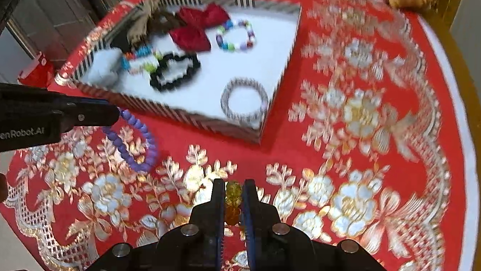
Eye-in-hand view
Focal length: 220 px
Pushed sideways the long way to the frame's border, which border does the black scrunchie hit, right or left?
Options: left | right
right
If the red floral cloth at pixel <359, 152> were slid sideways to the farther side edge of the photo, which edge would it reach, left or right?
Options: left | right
left
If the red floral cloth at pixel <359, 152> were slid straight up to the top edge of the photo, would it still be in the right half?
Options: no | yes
yes
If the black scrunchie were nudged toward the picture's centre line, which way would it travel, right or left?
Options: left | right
right
